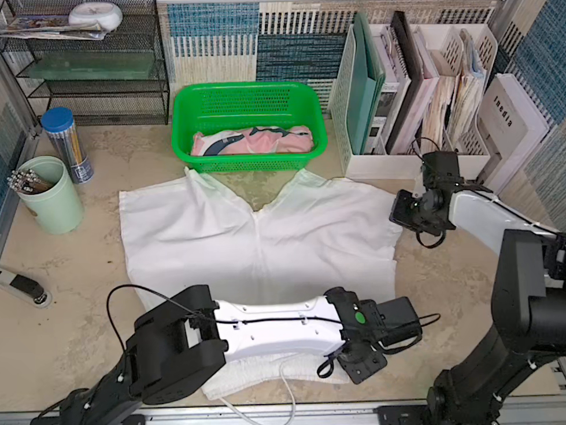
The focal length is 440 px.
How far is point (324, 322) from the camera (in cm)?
54.9
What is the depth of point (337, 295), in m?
0.616
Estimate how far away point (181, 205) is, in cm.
104.4
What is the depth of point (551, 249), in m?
0.523
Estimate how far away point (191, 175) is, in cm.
103.8
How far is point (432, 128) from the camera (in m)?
1.018
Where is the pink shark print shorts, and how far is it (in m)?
(262, 139), 1.068 m
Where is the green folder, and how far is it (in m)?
(365, 88), 0.884 m
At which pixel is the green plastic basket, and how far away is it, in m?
(258, 125), 1.101 m
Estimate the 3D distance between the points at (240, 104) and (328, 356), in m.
0.773
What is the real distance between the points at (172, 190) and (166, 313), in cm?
57.3
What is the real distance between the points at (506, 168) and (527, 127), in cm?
12.9
